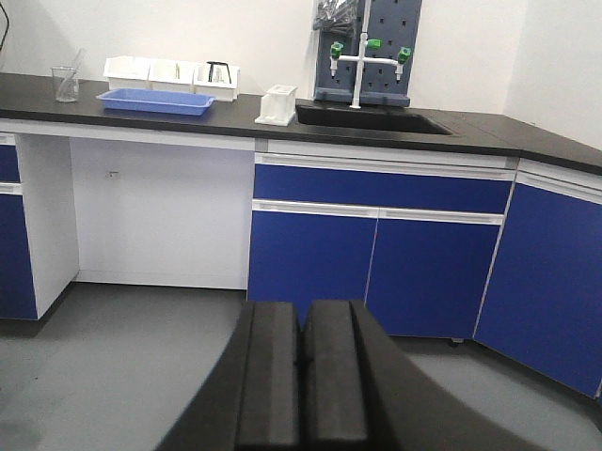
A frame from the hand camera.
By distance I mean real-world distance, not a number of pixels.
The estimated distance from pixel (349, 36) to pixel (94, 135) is 106 cm.
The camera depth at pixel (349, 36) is 185 cm.
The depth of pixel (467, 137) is 147 cm.
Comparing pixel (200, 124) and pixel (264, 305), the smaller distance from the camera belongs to pixel (264, 305).
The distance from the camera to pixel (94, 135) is 130 cm.
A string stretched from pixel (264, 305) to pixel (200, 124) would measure 125 cm.
